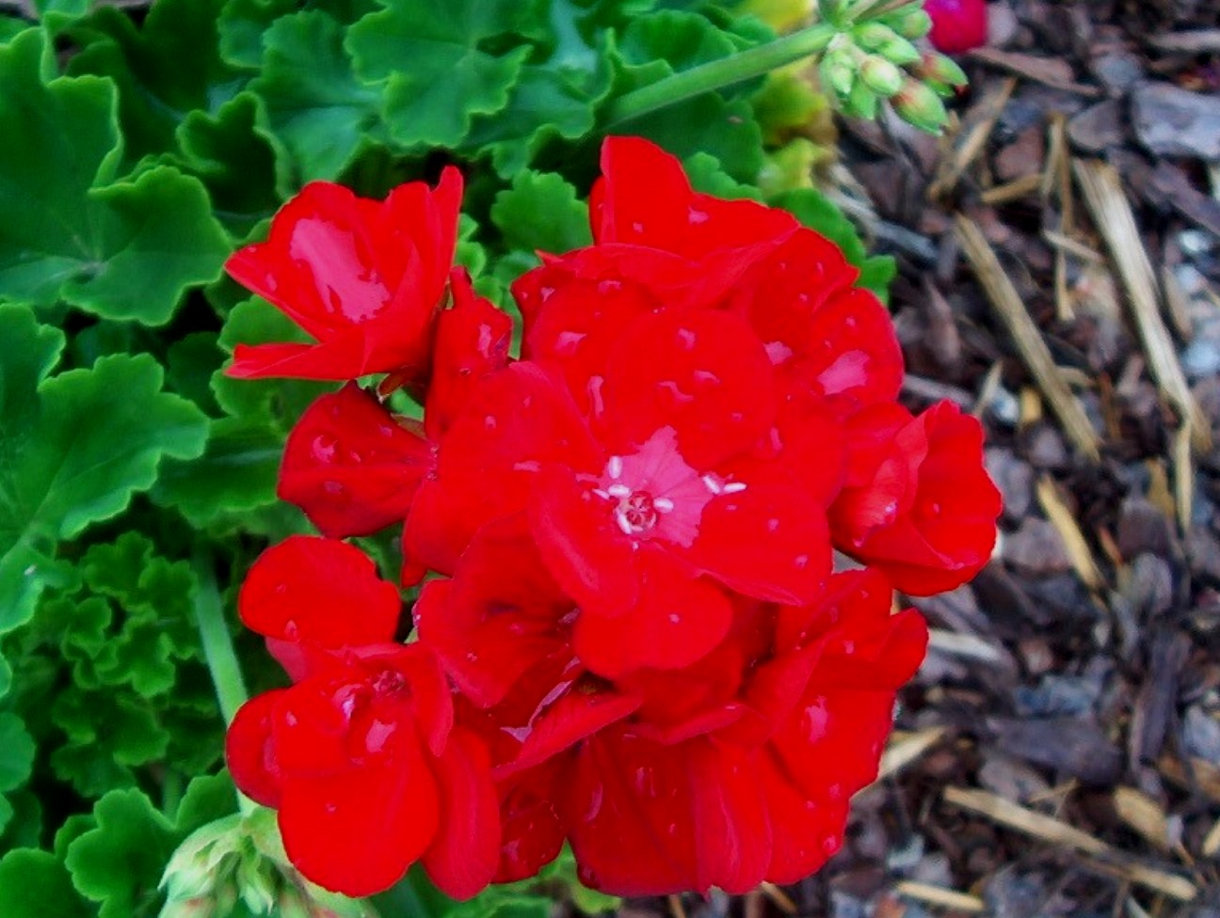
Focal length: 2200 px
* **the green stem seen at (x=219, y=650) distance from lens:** 0.332 m
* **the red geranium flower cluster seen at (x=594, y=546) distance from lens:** 0.242 m
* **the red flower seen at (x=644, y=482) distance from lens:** 0.257 m
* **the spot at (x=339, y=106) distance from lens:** 0.374 m
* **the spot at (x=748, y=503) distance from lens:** 0.253 m
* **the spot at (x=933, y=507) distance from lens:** 0.268 m
